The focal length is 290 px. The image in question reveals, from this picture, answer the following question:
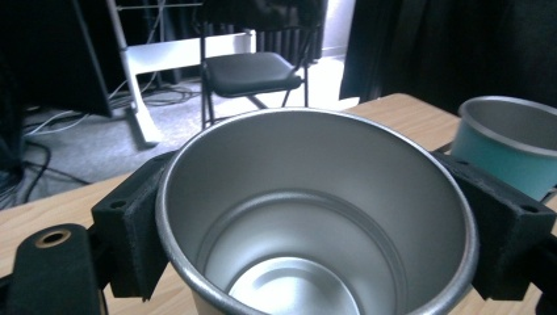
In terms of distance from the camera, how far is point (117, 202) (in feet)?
0.222

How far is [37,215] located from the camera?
0.324 metres

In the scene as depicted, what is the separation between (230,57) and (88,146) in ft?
2.857

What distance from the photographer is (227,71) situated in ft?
3.769

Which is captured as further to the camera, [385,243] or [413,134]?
[413,134]

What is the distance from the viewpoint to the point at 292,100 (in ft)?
6.165

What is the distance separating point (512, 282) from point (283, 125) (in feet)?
0.245

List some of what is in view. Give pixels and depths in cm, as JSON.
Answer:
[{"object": "cup", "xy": [315, 217], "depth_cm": 11.7}]

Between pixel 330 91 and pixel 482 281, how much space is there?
2081mm

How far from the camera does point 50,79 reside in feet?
4.663

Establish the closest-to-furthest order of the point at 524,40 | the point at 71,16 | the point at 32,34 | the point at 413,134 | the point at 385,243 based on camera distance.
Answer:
the point at 385,243
the point at 413,134
the point at 524,40
the point at 71,16
the point at 32,34

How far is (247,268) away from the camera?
119 millimetres

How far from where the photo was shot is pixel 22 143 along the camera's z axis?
135.3cm

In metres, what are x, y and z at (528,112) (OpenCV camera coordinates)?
(0.208, -0.038, 0.235)

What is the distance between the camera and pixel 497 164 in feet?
0.662

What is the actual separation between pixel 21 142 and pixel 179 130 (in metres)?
0.707

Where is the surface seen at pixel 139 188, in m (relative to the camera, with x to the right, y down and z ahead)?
(-0.036, 0.008, 0.073)

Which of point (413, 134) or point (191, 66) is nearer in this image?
point (413, 134)
